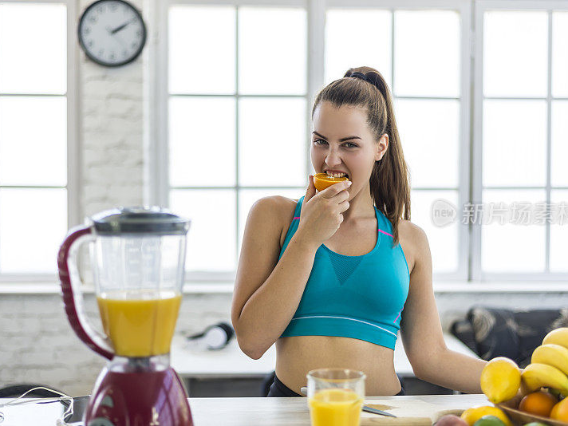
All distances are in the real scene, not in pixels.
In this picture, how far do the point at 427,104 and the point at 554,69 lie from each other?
73cm

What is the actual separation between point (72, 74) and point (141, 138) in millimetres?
511

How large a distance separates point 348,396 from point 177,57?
101 inches

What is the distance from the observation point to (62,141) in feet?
9.92

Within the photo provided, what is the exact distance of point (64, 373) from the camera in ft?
9.24

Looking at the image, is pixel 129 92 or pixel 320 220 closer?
pixel 320 220

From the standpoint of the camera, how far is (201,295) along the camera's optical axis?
289cm

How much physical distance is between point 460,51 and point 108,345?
9.15ft

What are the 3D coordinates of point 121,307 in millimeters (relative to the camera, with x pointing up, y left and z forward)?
(-129, 221, 788)

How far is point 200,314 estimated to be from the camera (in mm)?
2890

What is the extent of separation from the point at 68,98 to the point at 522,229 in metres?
2.52

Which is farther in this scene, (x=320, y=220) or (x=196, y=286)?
(x=196, y=286)

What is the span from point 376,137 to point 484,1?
2060 millimetres

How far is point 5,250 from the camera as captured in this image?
10.0ft

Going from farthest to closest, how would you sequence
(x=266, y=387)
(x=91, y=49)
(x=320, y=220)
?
(x=91, y=49) → (x=266, y=387) → (x=320, y=220)

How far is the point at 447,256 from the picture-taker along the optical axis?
317cm

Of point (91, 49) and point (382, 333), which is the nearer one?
point (382, 333)

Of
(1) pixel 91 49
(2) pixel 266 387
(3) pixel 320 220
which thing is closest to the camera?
(3) pixel 320 220

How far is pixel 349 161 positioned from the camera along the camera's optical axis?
4.40 feet

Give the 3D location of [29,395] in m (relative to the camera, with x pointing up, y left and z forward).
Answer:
(-0.68, 0.95, 2.16)

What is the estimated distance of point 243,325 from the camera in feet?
4.12

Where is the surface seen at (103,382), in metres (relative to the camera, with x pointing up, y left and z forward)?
(-0.23, 0.25, 0.79)

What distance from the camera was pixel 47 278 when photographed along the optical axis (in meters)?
3.03
